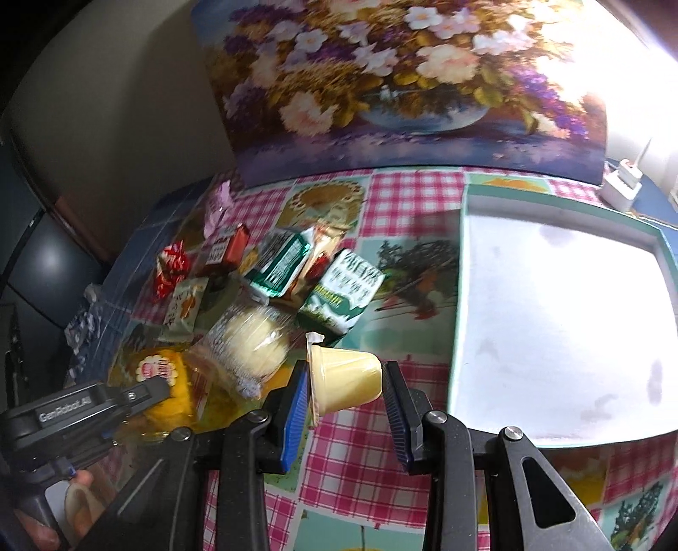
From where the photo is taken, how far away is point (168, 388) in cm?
14.6

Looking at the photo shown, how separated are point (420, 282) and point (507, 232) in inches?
4.35

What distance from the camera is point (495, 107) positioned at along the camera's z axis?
0.215 meters

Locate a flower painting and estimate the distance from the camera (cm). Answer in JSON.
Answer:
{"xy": [403, 80], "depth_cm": 23.1}

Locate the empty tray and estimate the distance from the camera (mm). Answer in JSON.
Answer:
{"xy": [564, 334], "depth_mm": 151}

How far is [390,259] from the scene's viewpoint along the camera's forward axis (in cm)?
24.1

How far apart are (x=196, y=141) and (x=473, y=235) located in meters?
0.607

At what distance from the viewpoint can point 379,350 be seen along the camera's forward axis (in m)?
0.198

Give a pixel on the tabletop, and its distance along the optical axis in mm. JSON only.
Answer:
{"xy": [406, 199], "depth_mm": 280}

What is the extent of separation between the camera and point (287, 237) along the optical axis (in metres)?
0.209

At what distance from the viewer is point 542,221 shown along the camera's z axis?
0.210 metres

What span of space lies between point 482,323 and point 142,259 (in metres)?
0.598

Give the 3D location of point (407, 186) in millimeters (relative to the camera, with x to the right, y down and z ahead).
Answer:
(80, -137, 292)

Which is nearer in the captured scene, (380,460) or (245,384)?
(380,460)

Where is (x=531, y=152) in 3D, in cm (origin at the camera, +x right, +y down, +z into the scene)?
(24.8, -19.2, 23.6)

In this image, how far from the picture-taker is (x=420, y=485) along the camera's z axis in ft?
0.445

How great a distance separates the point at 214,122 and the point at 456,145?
482 mm

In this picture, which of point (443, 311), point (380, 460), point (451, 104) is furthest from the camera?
point (451, 104)

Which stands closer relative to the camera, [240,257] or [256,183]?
[240,257]

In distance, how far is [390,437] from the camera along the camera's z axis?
160 mm

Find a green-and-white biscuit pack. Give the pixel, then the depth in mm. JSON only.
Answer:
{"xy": [343, 292], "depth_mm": 196}

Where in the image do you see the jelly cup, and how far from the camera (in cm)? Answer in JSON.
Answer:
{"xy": [343, 377], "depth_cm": 12.0}

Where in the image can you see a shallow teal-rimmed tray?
(465,271)
